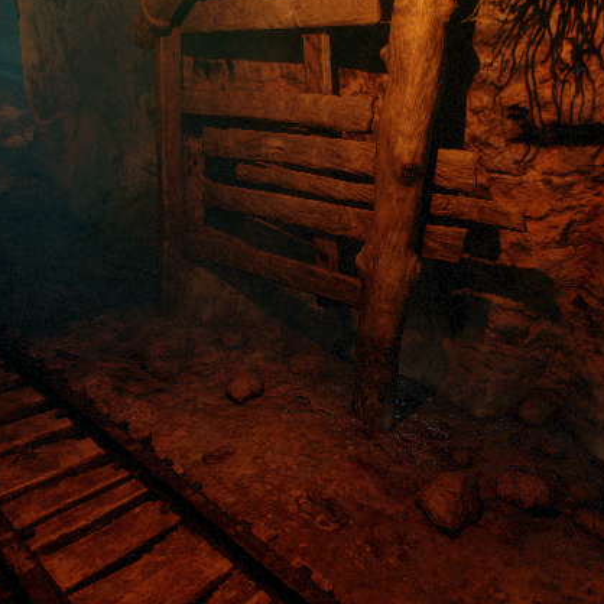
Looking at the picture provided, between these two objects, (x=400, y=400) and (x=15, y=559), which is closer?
(x=15, y=559)

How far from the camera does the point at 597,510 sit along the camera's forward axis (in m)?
2.67

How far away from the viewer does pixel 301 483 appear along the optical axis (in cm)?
277

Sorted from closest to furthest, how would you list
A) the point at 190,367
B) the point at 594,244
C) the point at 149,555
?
1. the point at 149,555
2. the point at 594,244
3. the point at 190,367

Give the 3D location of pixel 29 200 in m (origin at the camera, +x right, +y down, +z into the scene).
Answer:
(-3.81, -1.46, 7.09)

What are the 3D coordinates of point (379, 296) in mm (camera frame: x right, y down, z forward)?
(552, -37, 3165)

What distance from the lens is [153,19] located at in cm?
400

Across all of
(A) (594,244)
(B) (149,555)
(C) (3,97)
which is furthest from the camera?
(C) (3,97)

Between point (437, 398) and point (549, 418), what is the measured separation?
0.95 metres

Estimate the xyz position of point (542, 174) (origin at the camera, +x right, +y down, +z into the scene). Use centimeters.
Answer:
(165, -87, 295)

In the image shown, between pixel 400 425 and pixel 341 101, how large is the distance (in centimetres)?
252

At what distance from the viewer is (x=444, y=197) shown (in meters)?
3.01

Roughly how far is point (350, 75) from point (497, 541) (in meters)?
3.55

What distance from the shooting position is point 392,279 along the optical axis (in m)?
3.08

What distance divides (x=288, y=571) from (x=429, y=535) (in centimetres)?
88

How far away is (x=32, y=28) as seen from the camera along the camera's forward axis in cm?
625

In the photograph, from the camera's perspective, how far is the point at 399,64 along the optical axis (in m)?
2.74

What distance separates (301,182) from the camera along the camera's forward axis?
378cm

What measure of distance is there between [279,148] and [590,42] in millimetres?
2312

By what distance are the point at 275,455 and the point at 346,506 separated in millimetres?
560

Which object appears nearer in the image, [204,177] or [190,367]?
[190,367]

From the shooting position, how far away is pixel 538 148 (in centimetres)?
294

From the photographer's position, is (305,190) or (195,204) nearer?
(305,190)
